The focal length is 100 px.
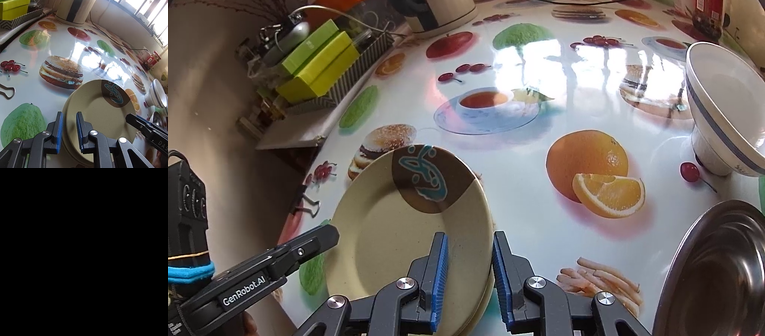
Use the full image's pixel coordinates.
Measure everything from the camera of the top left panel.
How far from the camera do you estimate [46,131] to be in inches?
2.85

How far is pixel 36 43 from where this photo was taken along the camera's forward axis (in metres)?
0.21

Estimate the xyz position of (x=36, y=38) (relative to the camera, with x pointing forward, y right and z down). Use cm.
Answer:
(21.8, -12.7, -13.0)

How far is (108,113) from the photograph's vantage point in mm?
161

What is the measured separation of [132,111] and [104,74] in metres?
0.13

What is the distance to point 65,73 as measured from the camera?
0.20 metres

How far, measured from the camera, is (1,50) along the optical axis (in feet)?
0.64

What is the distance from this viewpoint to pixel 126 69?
34.8 centimetres

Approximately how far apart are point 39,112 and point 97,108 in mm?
97

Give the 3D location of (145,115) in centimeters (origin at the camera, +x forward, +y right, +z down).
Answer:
(26.4, 21.8, 10.0)

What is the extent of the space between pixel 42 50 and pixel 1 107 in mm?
158

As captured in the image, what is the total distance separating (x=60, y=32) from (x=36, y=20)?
0.590 feet

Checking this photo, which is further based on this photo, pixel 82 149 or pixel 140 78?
pixel 140 78

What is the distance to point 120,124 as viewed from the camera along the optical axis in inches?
6.25

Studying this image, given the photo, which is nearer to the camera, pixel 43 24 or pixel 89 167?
pixel 89 167

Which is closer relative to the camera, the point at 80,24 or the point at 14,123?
the point at 14,123

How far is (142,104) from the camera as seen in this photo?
11.02 inches
